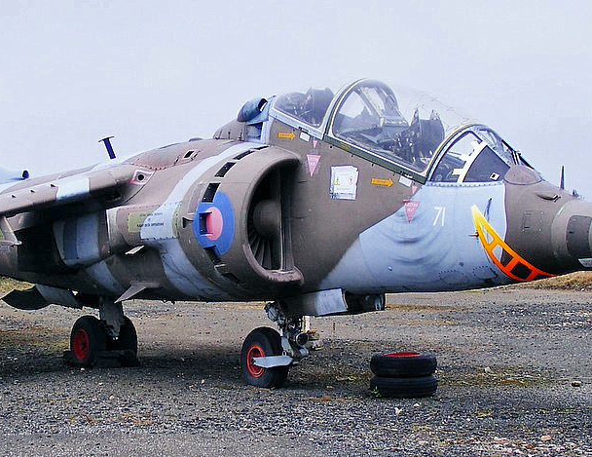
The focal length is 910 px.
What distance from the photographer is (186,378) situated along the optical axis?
10967 mm

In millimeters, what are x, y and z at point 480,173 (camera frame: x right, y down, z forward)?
(1696, -505, 8550)

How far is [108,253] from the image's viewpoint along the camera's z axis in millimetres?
10927

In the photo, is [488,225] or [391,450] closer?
[391,450]

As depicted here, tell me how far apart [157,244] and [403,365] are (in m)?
2.96

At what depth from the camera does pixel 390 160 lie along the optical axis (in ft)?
29.6

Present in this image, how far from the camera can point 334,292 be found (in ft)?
31.4

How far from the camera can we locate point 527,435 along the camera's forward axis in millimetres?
7544

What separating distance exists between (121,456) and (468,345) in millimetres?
9081

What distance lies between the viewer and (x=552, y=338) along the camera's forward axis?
15.8 metres

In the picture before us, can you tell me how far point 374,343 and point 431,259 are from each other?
251 inches

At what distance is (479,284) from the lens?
8.66 m

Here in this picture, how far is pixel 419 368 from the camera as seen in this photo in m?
9.27

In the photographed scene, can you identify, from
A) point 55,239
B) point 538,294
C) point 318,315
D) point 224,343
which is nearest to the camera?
point 318,315

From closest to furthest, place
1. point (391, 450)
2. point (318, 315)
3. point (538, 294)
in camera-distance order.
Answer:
point (391, 450), point (318, 315), point (538, 294)

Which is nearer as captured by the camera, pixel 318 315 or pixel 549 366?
pixel 318 315

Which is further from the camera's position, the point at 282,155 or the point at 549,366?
the point at 549,366

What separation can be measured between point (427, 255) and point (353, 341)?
262 inches

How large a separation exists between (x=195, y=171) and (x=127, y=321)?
3331mm

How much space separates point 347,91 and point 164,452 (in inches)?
174

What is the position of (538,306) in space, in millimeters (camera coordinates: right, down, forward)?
(5885, 1891, 22698)

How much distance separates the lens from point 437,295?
27834 mm

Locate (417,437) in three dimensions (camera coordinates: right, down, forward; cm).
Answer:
(96, 167, 738)
